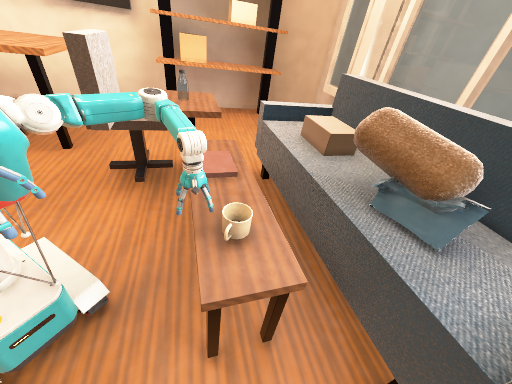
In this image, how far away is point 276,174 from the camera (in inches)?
59.95

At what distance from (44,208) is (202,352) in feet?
4.223

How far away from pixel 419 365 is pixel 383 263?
279 millimetres

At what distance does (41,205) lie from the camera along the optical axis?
1.365m

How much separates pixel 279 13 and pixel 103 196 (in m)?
2.915

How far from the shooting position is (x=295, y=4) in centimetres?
298.6

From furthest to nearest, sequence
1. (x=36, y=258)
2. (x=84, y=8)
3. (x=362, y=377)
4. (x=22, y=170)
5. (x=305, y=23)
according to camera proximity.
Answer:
(x=305, y=23), (x=84, y=8), (x=36, y=258), (x=362, y=377), (x=22, y=170)

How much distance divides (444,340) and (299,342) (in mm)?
533

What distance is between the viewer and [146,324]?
0.912m

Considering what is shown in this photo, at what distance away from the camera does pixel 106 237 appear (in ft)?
4.049

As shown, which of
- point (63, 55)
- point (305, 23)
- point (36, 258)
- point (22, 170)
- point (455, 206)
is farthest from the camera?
point (305, 23)

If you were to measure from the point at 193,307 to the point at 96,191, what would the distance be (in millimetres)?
1109

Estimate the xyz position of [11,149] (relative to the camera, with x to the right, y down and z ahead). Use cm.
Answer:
(-58.4, -10.1, 53.3)

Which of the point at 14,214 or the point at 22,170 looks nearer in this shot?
the point at 22,170

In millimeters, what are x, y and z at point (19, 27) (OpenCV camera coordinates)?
(-2557, -1779, 2413)

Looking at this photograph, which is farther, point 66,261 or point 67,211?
point 67,211

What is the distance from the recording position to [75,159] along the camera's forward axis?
5.958 ft

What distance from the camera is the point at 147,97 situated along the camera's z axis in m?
0.739

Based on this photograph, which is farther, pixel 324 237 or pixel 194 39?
pixel 194 39

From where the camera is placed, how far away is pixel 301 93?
373.6cm

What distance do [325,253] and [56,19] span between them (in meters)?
3.621

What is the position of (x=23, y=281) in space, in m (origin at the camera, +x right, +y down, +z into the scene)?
(-0.788, 0.303, 0.757)

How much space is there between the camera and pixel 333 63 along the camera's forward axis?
3.012 m
